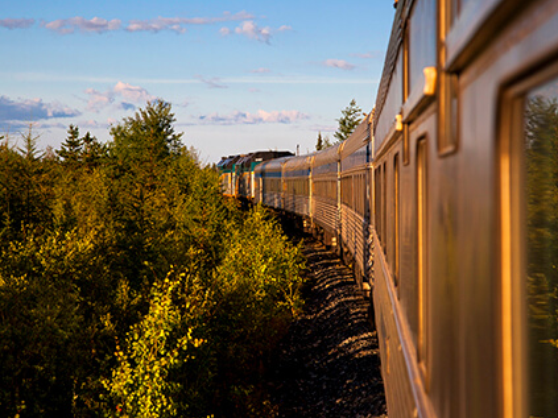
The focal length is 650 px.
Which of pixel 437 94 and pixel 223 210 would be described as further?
pixel 223 210

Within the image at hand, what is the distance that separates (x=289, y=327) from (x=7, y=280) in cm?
618

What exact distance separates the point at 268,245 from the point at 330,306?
3.17 meters

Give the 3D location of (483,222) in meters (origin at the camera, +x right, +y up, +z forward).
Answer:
(0.44, -0.03, 1.40)

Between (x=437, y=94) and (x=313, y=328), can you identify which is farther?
(x=313, y=328)

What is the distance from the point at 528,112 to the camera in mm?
1113

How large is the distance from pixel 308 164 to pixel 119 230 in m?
8.16

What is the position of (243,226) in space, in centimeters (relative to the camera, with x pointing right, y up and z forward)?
(-127, -61, 2316)

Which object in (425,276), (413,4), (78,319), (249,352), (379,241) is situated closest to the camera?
(425,276)

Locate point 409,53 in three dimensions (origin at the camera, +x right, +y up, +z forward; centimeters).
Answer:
(69, 82, 340)

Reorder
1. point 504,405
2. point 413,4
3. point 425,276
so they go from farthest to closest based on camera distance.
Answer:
point 413,4
point 425,276
point 504,405

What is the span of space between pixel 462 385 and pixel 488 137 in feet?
2.28

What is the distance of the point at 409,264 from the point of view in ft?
10.9

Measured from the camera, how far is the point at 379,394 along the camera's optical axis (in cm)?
909

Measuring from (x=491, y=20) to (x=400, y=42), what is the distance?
293cm

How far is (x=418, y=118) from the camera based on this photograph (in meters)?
2.66

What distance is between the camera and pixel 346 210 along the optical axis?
52.5 ft

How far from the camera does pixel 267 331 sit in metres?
13.7

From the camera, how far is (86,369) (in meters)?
11.4

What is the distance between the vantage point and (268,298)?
14803 millimetres

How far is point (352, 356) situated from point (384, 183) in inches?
214

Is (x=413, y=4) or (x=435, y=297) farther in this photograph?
(x=413, y=4)

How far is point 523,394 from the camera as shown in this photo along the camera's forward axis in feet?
3.83
